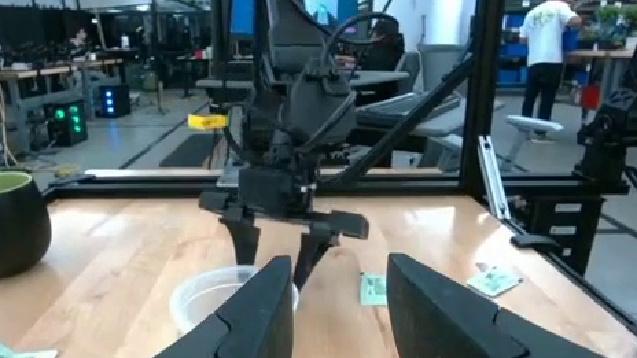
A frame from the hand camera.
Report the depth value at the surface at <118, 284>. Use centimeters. roughly 47.2 centimeters
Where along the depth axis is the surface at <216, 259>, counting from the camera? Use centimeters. roughly 53.5 centimeters
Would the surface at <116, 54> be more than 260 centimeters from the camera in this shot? yes
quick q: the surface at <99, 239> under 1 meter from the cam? yes
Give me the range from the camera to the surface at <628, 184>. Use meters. roughly 0.802 meters
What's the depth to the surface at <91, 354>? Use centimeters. roughly 36.2 centimeters
